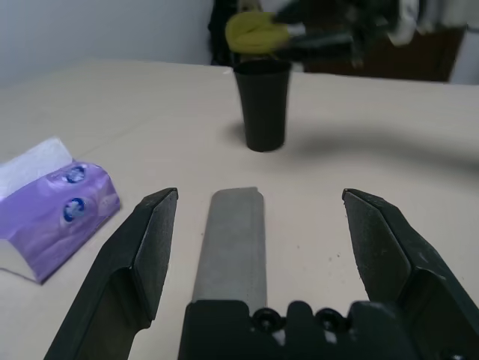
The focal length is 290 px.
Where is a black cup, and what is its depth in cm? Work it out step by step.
Pixel: (262, 104)
Edge pixels: (262, 59), (262, 151)
Size in the image = 151 − 59 = 92 px
Real size ≈ 13.3 cm
Distance from the camera = focal length × real size / size in the image = 290 × 13.3 / 92 = 41.9 cm
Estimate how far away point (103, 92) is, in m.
0.750
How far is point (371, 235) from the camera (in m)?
0.099
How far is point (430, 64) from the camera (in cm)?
174.7
